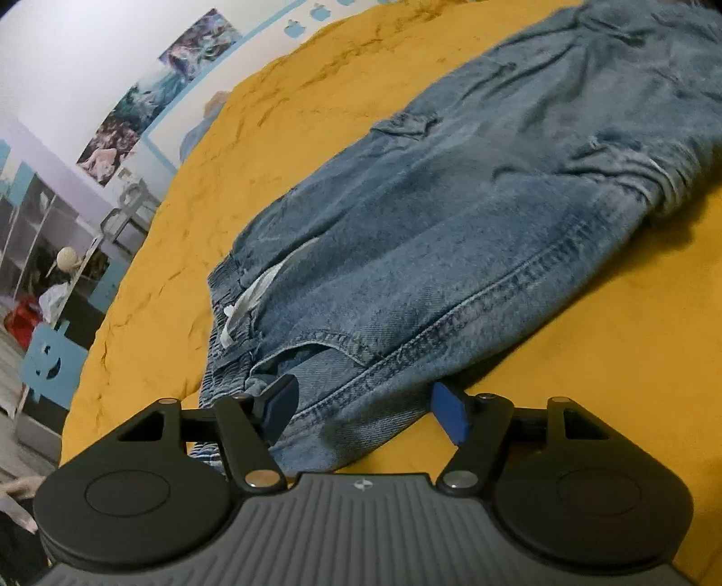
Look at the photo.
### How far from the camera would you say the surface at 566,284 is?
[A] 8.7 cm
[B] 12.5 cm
[B]

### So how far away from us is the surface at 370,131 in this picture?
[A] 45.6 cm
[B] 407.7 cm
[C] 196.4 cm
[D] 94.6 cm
[A]

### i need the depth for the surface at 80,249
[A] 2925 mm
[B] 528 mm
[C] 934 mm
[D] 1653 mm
[D]

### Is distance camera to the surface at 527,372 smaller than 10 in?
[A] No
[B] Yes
[B]

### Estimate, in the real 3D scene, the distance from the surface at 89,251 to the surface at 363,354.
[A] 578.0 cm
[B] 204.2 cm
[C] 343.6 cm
[B]

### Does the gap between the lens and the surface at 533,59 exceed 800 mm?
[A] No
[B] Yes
[A]

